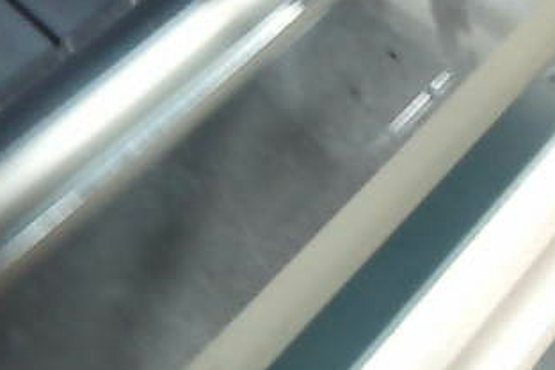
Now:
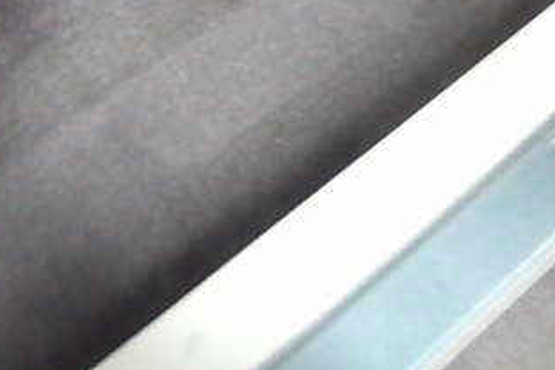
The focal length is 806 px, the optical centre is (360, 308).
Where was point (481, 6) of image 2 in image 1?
hidden
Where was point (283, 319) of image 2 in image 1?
out of view
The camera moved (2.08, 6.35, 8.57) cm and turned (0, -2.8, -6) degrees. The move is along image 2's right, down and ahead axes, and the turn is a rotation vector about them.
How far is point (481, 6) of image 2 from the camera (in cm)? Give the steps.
Match in image 1: hidden, so can't triangulate
Depth: about 22.2 cm
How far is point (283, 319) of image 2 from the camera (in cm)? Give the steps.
Match in image 1: out of view, so can't triangulate
Depth: about 14.8 cm
